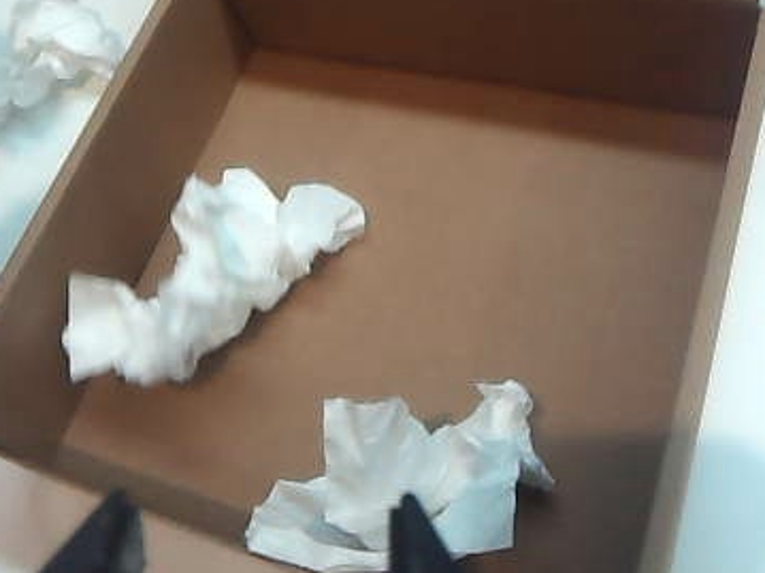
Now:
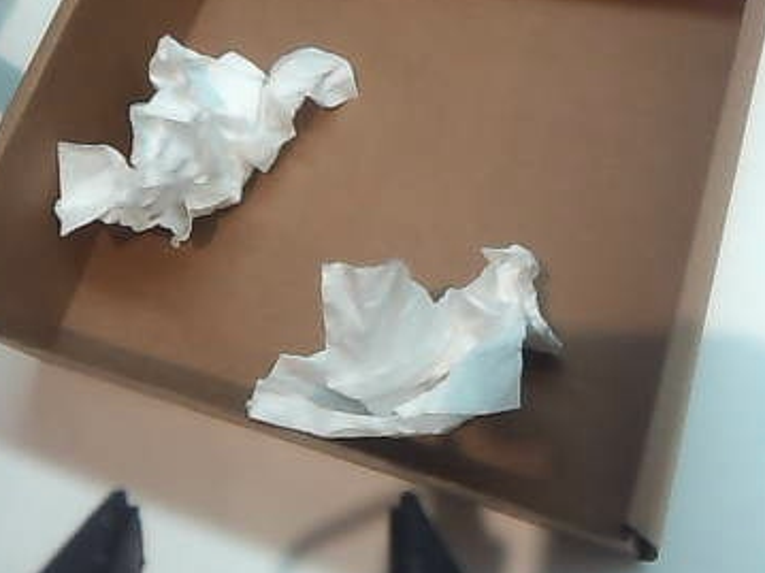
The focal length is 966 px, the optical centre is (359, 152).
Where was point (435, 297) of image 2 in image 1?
[431, 430]
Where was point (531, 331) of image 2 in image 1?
[524, 468]
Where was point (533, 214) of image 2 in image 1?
[528, 348]
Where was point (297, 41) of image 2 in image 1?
[305, 171]
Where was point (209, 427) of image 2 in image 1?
[204, 549]
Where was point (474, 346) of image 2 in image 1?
[468, 483]
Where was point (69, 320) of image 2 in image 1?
[69, 438]
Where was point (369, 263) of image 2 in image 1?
[370, 399]
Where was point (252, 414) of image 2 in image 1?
[251, 546]
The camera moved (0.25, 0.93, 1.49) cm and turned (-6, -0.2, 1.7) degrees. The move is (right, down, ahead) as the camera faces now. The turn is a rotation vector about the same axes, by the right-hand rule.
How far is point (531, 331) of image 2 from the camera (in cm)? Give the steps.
Same point in image 1: (524, 468)
Lens distortion: small
Without the rotation = (524, 468) rotated by (6, 0.2, -1.7) degrees = (530, 355)
Parallax in y = 355 - 331 = 24 px
Pixels from centre = 355 - 152 = 203 px
Depth = (focal length * move down - pixels from centre * move ahead) / parallax = (966 * 0.93 - 203 * 1.49) / 24 = (898.38 - 302.47) / 24 = 595.91 / 24 = 24.8 cm
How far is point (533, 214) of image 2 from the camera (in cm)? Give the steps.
Same point in image 1: (528, 348)
Lens distortion: small
Without the rotation = (528, 348) rotated by (6, 0.2, -1.7) degrees = (533, 240)
Parallax in y = 240 - 214 = 26 px
Pixels from centre = 240 - 152 = 88 px
Depth = (focal length * move down - pixels from centre * move ahead) / parallax = (966 * 0.93 - 88 * 1.49) / 26 = (898.38 - 131.12) / 26 = 767.26 / 26 = 29.5 cm
